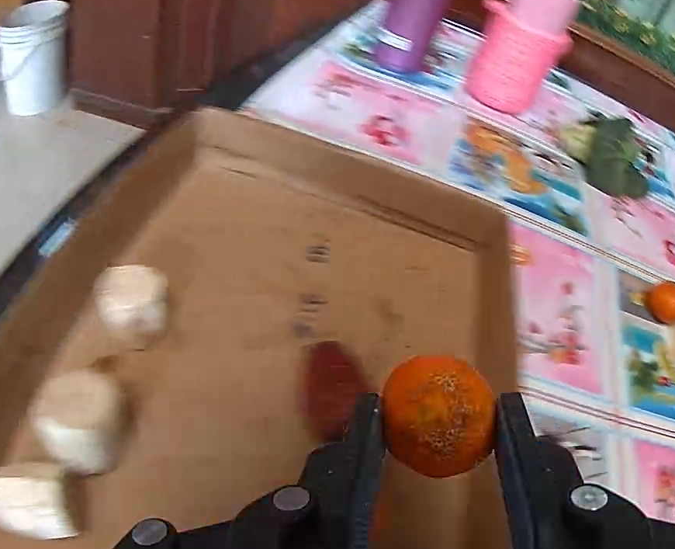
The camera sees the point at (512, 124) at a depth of 18 inches.
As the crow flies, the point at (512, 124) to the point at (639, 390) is 12 inches.
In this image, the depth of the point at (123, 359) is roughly 8 inches.
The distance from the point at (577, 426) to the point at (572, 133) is 12 inches.
